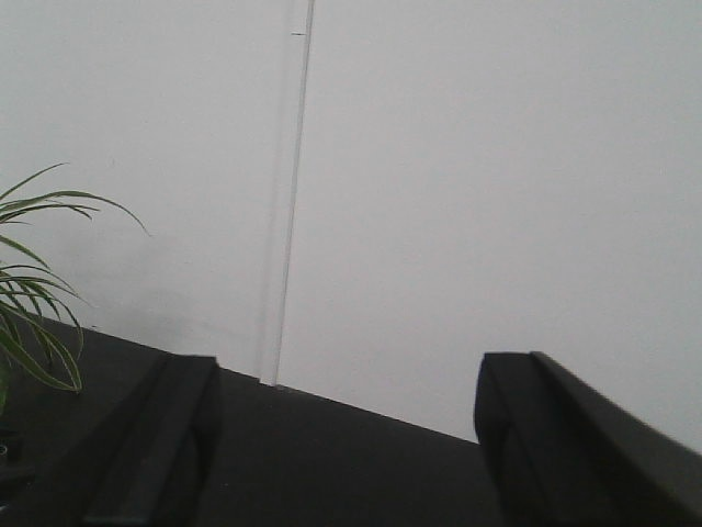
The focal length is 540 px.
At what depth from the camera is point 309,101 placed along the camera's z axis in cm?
83.5

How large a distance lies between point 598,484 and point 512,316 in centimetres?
70.3

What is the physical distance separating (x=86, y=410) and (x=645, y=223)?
777 mm

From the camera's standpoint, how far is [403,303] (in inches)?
31.92

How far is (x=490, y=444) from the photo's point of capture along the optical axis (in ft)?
0.346

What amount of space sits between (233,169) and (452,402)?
505mm

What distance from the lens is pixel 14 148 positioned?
1.084 metres

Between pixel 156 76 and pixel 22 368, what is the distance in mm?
523

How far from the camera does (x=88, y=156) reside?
1.013m

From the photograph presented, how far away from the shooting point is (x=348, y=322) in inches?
33.37

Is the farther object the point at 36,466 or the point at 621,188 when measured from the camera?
the point at 621,188

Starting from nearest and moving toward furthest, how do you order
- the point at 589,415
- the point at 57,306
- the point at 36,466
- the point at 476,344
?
the point at 589,415 → the point at 36,466 → the point at 476,344 → the point at 57,306

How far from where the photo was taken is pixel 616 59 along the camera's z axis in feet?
2.228

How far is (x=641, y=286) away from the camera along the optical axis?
0.690 m

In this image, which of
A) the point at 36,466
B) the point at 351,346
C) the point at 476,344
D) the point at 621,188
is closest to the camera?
the point at 36,466

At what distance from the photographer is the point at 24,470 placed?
24.09 inches

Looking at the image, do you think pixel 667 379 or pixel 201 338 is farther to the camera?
pixel 201 338

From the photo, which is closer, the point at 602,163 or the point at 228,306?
the point at 602,163

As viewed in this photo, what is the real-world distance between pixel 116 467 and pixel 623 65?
75.0 centimetres

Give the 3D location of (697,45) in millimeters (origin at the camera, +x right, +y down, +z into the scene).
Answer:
(411, -239, 647)

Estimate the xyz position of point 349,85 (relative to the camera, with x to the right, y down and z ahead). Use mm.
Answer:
(-2, -242, 809)

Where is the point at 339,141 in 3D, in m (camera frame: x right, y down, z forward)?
(-0.017, -0.161, 0.824)

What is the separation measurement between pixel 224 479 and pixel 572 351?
47.0 centimetres
